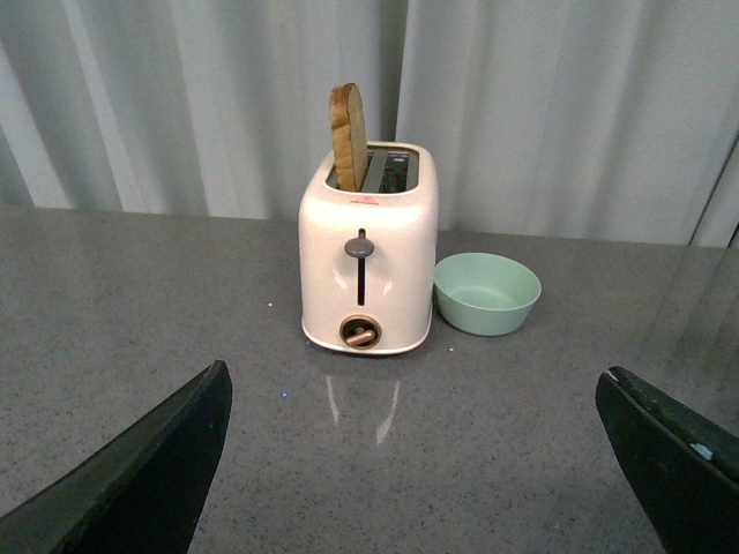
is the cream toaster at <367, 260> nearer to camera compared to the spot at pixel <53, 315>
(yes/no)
yes
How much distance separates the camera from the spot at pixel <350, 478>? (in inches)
Depth: 13.8 in.
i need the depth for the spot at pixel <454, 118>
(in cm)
64.2 cm.
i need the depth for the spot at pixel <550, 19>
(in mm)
Maybe 566 mm.
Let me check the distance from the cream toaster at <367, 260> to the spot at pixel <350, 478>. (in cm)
About 17.4 cm, straight-line.
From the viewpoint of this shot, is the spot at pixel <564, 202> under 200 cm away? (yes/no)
yes
